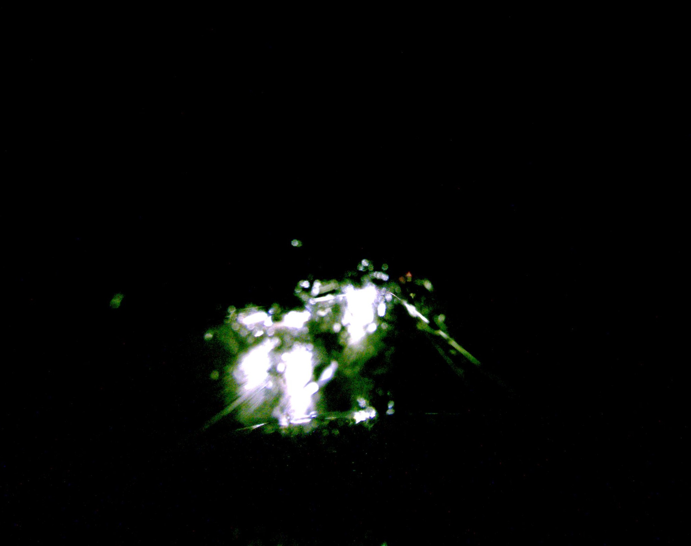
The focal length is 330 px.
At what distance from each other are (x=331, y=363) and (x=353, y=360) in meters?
0.50

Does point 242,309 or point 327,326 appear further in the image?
point 242,309

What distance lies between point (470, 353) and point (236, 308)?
10.5 metres

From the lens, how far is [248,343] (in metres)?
9.61

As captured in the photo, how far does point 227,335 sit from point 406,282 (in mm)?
34649

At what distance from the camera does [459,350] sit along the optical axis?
7460mm

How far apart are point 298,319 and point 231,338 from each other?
2197mm

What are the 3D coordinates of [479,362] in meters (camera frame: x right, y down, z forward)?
(2.50, 1.66, 5.92)

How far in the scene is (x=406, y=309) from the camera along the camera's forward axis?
2081 centimetres

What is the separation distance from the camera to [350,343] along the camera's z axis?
885 centimetres

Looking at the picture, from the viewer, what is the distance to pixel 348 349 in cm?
800

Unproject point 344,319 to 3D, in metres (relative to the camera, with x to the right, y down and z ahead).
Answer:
(-0.04, 2.17, 15.73)

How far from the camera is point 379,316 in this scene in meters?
17.1

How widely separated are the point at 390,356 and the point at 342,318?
9336mm

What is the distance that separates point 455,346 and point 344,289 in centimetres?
4432

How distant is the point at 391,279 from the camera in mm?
44397

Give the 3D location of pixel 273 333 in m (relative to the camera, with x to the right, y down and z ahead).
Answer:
(-2.32, 1.95, 11.08)

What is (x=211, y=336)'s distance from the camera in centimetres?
1132

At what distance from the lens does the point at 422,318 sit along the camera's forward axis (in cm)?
1504
